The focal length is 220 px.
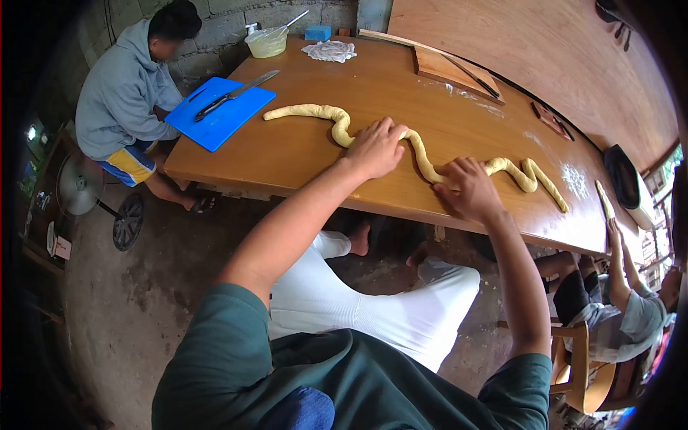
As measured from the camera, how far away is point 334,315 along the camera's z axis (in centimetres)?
50.7

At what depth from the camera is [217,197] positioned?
124.4 centimetres

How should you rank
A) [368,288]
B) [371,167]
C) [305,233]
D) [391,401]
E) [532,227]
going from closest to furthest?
[391,401] < [305,233] < [371,167] < [532,227] < [368,288]

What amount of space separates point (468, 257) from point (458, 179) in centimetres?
103.0

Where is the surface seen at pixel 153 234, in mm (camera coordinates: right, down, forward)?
(-1432, 132, 1084)

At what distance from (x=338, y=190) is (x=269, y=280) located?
177 millimetres

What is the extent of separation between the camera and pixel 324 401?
0.577 ft

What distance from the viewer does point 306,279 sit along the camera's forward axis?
1.835 ft

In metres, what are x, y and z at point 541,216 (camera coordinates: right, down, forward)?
(0.519, 0.002, 0.447)

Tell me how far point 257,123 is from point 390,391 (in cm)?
59.2

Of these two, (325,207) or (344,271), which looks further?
(344,271)

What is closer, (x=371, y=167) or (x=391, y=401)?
(x=391, y=401)

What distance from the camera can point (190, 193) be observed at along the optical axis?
121.4 cm

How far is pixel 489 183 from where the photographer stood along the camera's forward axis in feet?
1.191

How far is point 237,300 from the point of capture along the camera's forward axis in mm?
216

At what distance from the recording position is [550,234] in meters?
0.424

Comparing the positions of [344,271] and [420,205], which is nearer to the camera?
[420,205]

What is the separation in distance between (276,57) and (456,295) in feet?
3.280

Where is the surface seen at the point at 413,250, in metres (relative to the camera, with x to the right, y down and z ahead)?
(0.306, 0.178, 1.108)

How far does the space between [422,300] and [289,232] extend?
1.392ft

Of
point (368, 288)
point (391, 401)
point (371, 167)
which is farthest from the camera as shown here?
point (368, 288)

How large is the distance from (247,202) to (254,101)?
2.984ft

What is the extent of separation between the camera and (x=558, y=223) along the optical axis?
44.1 cm
